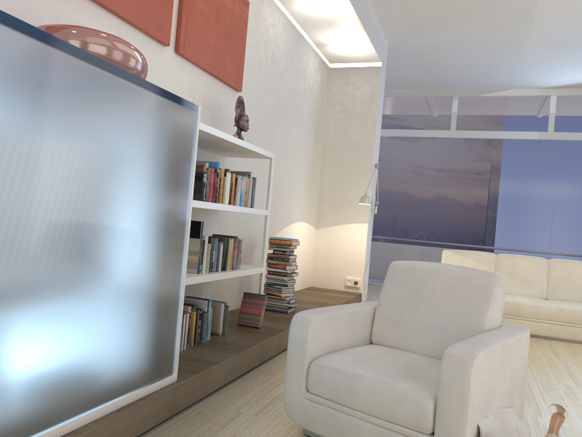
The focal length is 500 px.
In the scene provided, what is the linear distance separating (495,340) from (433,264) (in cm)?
65

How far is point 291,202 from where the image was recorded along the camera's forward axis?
592 centimetres

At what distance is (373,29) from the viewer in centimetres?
605

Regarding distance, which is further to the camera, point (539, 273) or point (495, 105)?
point (495, 105)

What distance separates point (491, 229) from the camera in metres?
8.57

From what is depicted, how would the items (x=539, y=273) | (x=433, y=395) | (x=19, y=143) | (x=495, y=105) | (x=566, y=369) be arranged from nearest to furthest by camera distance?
(x=19, y=143), (x=433, y=395), (x=566, y=369), (x=539, y=273), (x=495, y=105)

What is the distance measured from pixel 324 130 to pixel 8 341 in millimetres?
5731

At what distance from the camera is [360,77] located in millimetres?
6784

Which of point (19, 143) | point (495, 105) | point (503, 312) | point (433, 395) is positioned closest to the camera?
point (19, 143)

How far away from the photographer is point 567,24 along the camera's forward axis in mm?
5854

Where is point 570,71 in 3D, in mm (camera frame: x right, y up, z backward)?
(4126, 2161, -7444)

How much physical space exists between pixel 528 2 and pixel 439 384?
4.94 metres

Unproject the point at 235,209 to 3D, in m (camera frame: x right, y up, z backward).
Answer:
(-0.39, 0.07, -3.51)

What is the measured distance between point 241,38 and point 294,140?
172 centimetres

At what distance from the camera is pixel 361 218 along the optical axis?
6708mm

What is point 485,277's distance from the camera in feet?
8.43

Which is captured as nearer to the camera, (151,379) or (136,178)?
(136,178)

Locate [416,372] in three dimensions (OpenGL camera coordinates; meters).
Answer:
(0.56, -0.69, -2.26)

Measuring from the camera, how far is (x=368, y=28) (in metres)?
5.81

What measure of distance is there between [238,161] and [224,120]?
45 cm

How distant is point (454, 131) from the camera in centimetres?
881

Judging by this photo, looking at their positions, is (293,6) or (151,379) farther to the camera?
(293,6)

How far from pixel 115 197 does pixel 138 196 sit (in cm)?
15
